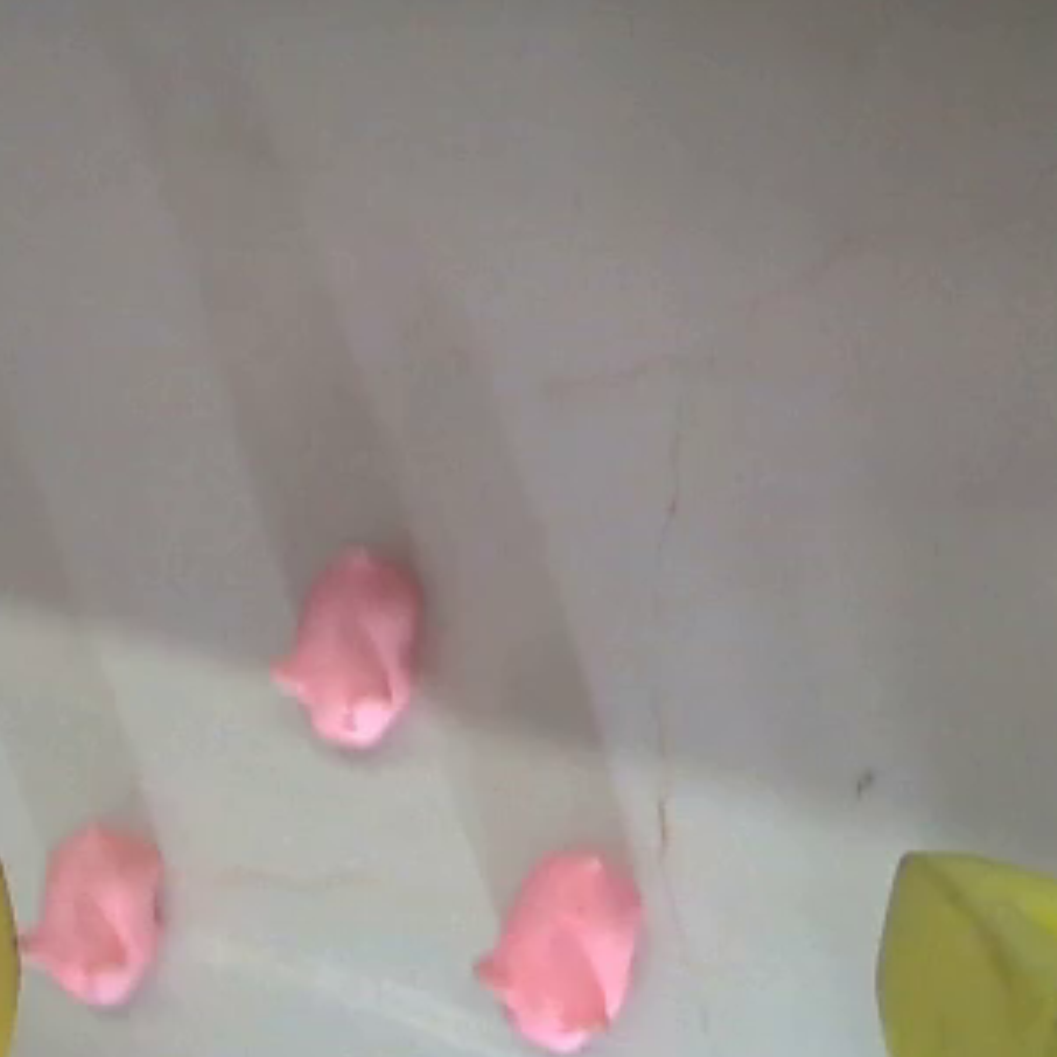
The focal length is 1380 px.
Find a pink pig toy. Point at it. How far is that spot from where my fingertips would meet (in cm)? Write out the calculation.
Where the fingertips would meet: pixel (450, 922), depth: about 9.4 cm
Pink pig toy: pixel (99, 929), depth: about 35.5 cm
Ahead = object depth - fingertip depth = 35.5 - 9.4 = 26.1 cm
Right of the fingertips: about -8.7 cm
Down from the fingertips: about 9.5 cm
Distance = sqrt(ahead^2 + right^2 + down^2) = sqrt(26.1^2 + (-8.7)^2 + 9.5^2) = 29.1 cm
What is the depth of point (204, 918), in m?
0.369
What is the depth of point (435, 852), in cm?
34.8
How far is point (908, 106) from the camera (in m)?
0.320
